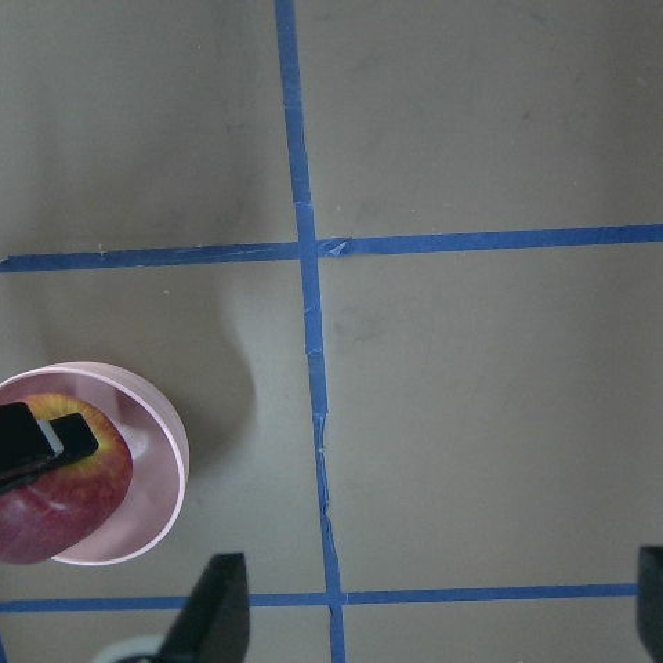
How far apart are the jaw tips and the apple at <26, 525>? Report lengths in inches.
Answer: The fingertips are 9 inches from the apple at <26, 525>.
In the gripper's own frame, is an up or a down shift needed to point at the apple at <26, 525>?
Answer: For pointing at the apple at <26, 525>, the required vertical shift in the end effector's frame is down.
